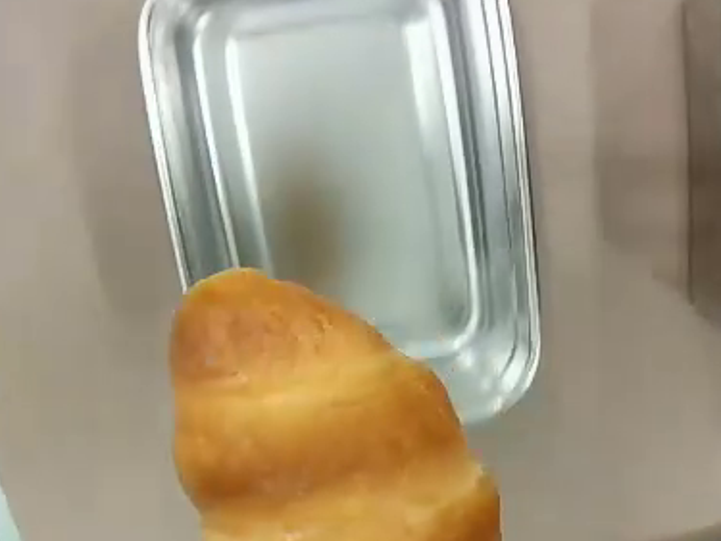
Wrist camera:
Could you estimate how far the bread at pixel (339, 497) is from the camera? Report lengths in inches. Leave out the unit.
3.6
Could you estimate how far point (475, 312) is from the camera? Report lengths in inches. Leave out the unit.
12.0
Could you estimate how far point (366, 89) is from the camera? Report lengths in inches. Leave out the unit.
11.2
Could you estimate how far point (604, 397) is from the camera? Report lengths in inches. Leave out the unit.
13.1
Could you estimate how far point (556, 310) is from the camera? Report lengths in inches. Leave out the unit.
12.6
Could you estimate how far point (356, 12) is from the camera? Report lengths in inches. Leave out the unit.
10.9
